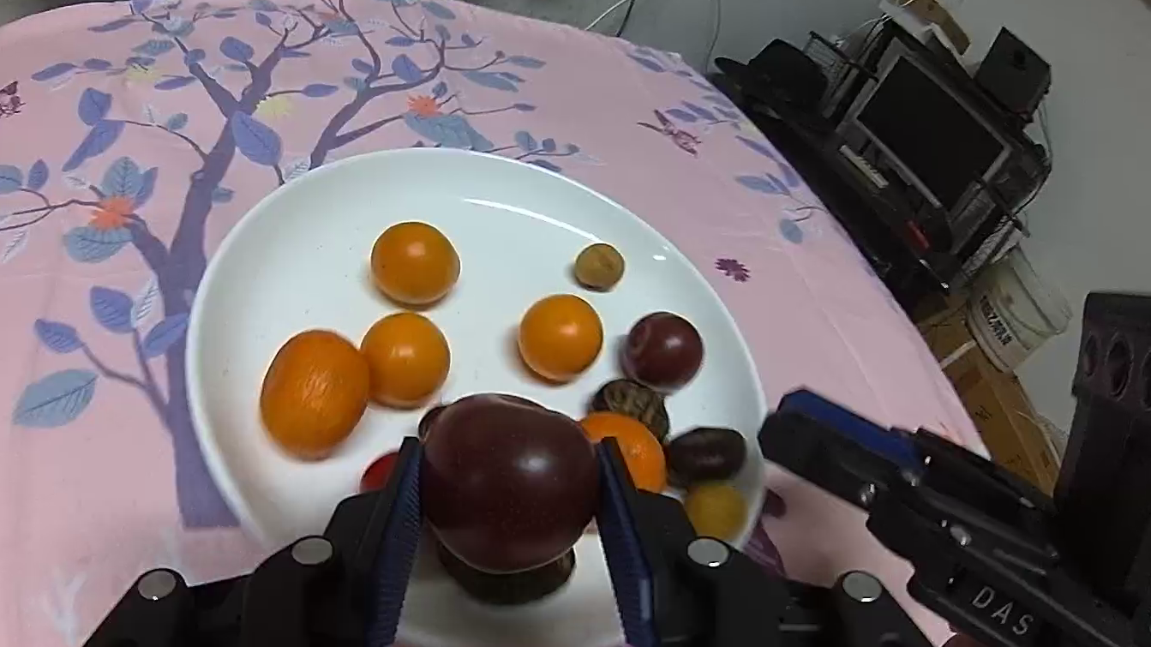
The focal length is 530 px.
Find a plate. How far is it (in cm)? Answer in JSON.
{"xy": [289, 272], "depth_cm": 22.3}
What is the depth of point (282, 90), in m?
0.32
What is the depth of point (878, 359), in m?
0.35
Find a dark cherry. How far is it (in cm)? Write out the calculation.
Position in the image: (660, 352)
Opposite edges: (628, 333), (698, 368)
Apparent size = √((698 - 628)² + (368 - 333)²) = 78 px
Actual size ≈ 3.7 cm
Distance = focal length × actual size / apparent size = 530 × 3.7 / 78 = 25.1 cm
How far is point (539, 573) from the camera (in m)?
0.16
